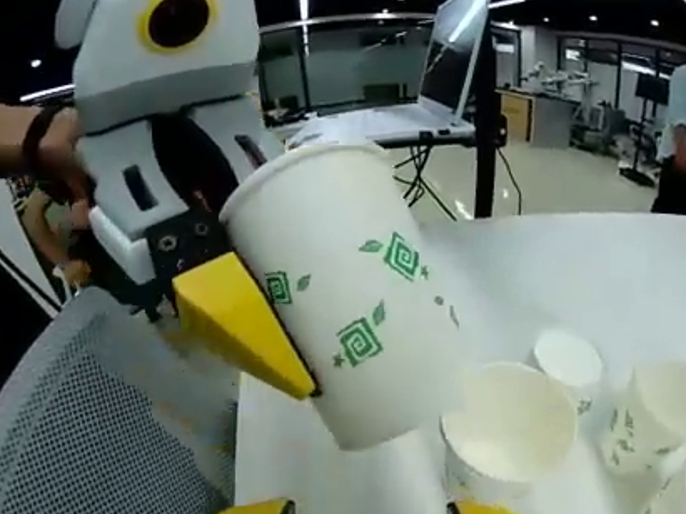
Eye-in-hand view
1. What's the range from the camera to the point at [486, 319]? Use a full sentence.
In this image, the depth of the point at [486, 319] is roughly 13.4 inches.
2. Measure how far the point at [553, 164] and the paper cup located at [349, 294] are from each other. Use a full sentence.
The point at [553, 164] and the paper cup located at [349, 294] are 157.1 inches apart.
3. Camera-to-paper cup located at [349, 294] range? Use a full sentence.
From the viewpoint of this photo, the paper cup located at [349, 294] is 3.4 inches away.
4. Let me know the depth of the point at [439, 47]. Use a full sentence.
From the viewpoint of this photo, the point at [439, 47] is 22.3 inches away.
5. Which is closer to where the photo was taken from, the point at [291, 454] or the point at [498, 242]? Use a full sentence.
Looking at the point at [291, 454] and the point at [498, 242], what sits nearer the lens is the point at [291, 454].
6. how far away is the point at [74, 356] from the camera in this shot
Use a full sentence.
In camera coordinates, the point at [74, 356] has a depth of 7.3 inches.
